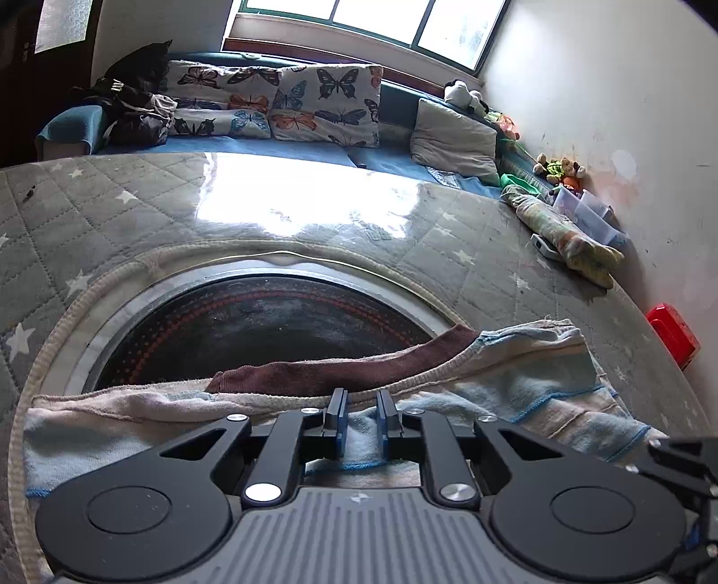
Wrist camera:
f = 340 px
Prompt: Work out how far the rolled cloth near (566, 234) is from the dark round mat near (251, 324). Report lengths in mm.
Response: 436 mm

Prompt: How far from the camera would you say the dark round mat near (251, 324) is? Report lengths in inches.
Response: 7.7 in

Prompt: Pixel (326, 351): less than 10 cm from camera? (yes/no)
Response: no

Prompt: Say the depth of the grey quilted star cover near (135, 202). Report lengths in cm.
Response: 23.8 cm

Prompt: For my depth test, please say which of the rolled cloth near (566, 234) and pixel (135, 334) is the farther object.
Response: the rolled cloth near (566, 234)

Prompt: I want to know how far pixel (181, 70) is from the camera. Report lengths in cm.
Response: 110.1 cm

